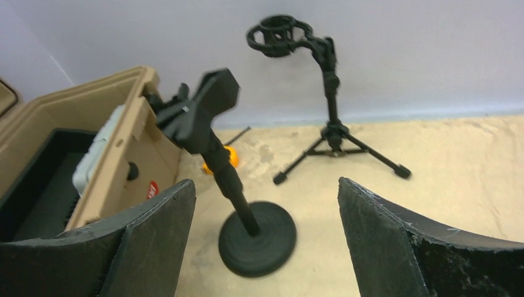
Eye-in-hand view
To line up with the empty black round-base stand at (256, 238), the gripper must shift left.
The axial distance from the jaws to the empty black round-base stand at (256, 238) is eight centimetres.
